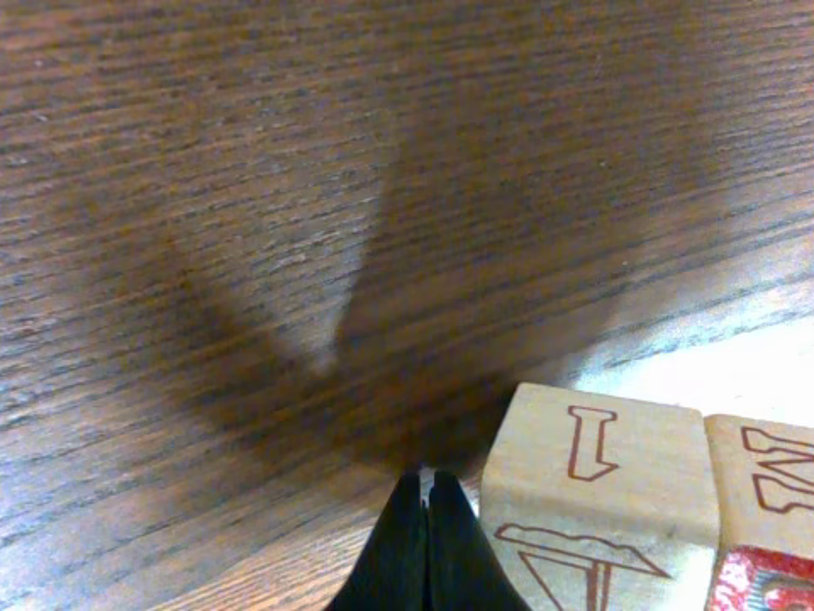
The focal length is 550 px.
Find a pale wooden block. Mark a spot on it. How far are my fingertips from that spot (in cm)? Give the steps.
Where the fingertips would meet: pixel (428, 502), depth ≈ 9.5 cm
Pale wooden block: pixel (599, 503), depth ≈ 7.5 cm
Ahead = object depth − fingertip depth = 7.5 − 9.5 = -2.0 cm
Right of the fingertips ≈ 2.4 cm
Down from the fingertips ≈ -0.7 cm
Total distance = √(ahead² + right² + down²) = √((-2.0)² + 2.4² + (-0.7)²) = 3.2 cm
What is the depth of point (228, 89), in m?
0.067
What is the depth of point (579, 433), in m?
0.088
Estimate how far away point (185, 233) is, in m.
0.071
